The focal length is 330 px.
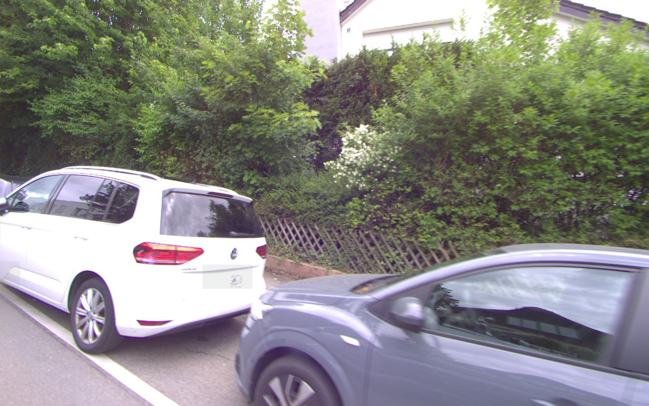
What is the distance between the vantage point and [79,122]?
1036 centimetres

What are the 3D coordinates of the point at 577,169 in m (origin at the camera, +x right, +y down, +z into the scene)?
(3.61, -0.59, 4.79)

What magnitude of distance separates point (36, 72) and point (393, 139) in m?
12.2

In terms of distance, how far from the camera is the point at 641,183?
4.08 metres

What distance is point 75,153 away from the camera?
37.2ft

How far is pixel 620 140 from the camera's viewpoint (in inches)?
155

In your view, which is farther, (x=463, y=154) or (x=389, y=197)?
(x=389, y=197)

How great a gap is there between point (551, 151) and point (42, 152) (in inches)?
648

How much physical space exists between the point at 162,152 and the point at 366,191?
6133mm

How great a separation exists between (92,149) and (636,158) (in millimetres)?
13379

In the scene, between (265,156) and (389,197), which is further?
(265,156)

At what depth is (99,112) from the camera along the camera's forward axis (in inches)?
418

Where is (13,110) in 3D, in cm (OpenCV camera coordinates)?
(-1239, -389, 1321)

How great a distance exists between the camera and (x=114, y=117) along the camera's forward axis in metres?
9.93

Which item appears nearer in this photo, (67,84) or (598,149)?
(598,149)

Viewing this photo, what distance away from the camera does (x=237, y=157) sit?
24.6 feet

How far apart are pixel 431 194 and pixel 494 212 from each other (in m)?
1.14

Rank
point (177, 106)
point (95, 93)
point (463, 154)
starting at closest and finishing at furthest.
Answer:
point (463, 154) → point (177, 106) → point (95, 93)

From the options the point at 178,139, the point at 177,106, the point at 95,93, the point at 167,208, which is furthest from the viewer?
the point at 95,93

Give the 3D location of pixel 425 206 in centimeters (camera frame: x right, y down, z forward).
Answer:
(162, -8, 546)

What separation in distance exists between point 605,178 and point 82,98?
12.9 metres

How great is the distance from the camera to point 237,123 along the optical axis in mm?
7484

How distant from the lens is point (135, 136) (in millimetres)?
9649
